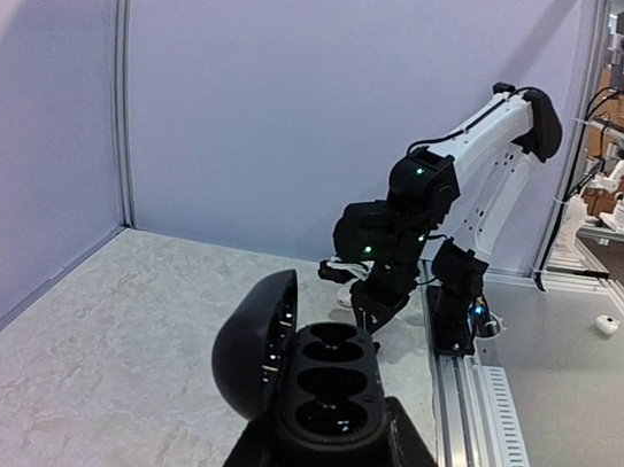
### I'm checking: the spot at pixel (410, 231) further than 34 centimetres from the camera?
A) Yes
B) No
A

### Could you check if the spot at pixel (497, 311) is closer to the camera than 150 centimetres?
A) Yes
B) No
A

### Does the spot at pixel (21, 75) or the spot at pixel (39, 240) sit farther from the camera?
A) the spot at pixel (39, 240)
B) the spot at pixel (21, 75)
A

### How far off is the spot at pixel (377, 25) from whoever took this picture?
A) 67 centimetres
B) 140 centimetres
A

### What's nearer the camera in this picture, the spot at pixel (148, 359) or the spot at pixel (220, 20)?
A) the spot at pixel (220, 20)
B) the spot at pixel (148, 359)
B

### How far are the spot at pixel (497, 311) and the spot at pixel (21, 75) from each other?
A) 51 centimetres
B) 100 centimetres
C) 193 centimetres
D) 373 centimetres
B

